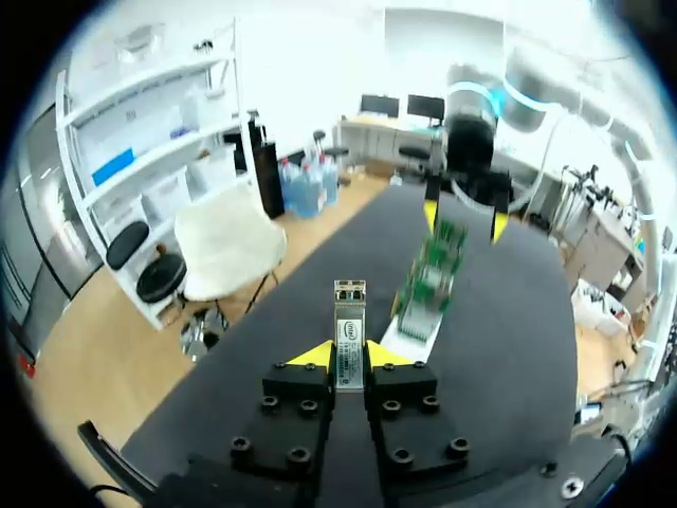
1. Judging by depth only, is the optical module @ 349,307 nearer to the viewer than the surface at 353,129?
yes
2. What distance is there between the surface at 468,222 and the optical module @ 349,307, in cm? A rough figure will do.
about 63 cm
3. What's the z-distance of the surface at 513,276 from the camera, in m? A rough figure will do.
about 0.45 m
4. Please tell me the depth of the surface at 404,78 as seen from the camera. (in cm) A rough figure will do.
about 228 cm
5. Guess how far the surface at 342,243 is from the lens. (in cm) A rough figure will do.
about 53 cm
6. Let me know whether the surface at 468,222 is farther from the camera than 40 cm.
yes
